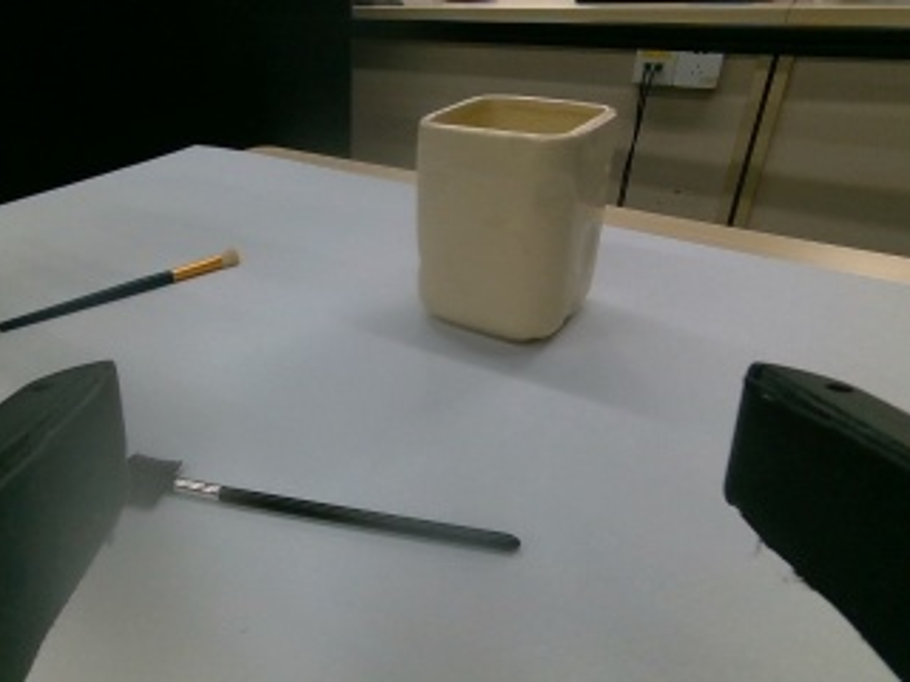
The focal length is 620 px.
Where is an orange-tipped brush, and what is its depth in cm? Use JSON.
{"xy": [115, 291], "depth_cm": 39.9}
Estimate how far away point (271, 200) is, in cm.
54.8
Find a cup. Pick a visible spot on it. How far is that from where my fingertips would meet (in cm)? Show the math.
Where the fingertips would meet: pixel (417, 375), depth ≈ 11.2 cm
Cup: pixel (507, 214), depth ≈ 29.2 cm
Ahead = object depth - fingertip depth = 29.2 - 11.2 = 18.0 cm
Right of the fingertips ≈ 5.7 cm
Down from the fingertips ≈ -6.6 cm
Straight-line distance = √(ahead² + right² + down²) = √(18.0² + 5.7² + (-6.6)²) = 20.0 cm
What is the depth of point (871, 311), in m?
0.35
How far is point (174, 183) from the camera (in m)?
0.60
